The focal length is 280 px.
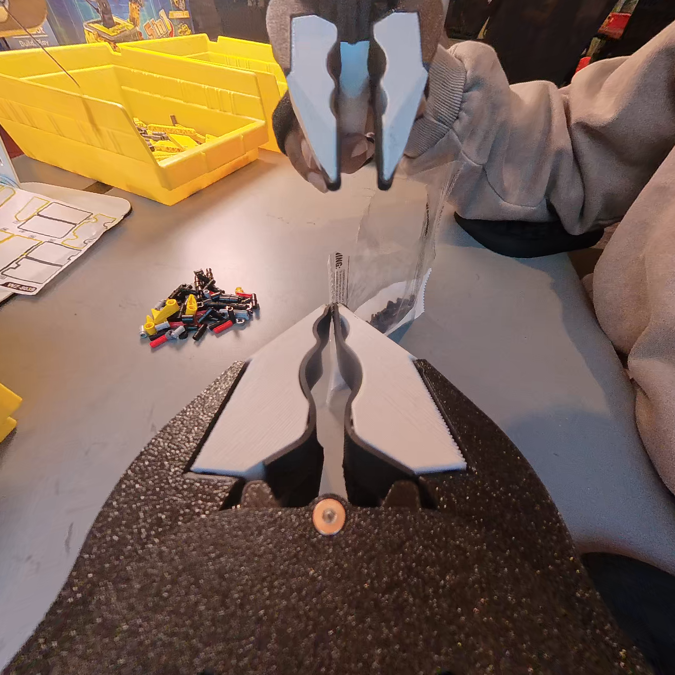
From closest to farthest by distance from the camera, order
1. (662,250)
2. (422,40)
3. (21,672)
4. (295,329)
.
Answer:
(21,672)
(295,329)
(422,40)
(662,250)

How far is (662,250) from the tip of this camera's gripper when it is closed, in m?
0.254

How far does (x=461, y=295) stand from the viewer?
28.6 centimetres

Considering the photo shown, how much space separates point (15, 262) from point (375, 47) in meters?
0.342

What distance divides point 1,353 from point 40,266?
9.6 centimetres

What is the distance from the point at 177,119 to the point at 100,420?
0.517 meters

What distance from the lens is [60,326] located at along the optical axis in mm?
229

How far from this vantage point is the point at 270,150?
48.4cm

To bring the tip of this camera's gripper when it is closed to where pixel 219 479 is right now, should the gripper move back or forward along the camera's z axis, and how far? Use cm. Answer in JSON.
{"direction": "back", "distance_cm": 9.0}

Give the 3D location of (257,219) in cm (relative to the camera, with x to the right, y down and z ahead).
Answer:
(-9.8, -14.5, 34.8)

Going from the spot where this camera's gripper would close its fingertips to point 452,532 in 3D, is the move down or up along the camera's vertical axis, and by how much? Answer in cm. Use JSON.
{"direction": "down", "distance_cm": 4.9}

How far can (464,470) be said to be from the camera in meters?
0.064

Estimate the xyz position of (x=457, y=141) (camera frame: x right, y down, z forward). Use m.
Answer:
(0.117, -0.191, 0.276)

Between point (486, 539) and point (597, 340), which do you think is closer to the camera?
point (486, 539)

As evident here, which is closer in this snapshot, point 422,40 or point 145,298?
point 422,40

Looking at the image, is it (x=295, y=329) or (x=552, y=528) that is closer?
(x=552, y=528)

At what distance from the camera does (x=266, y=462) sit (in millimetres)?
65

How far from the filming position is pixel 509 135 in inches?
11.42

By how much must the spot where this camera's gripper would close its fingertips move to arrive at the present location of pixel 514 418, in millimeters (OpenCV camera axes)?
(129, 73, 54)

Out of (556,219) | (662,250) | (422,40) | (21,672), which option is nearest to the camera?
(21,672)

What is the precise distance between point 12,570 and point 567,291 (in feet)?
1.524

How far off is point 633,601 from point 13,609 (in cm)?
28.3

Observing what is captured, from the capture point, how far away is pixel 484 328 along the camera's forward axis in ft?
0.854

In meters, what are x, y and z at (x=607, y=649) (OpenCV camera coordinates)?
(0.039, 0.045, 0.041)

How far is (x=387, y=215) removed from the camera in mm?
149

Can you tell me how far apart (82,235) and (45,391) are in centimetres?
18.6

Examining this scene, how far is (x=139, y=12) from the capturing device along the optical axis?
463mm
